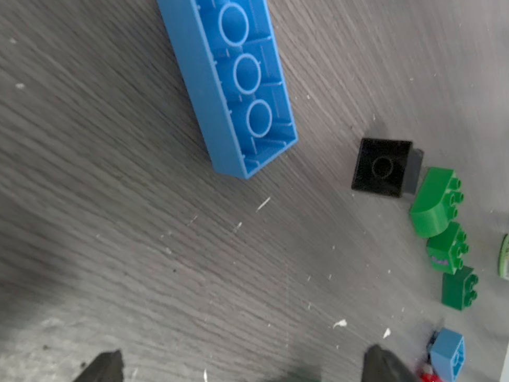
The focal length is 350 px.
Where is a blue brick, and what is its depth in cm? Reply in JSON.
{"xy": [214, 10], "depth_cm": 11.5}
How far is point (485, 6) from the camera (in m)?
0.344
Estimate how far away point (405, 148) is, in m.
0.203
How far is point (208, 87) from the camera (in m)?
0.117
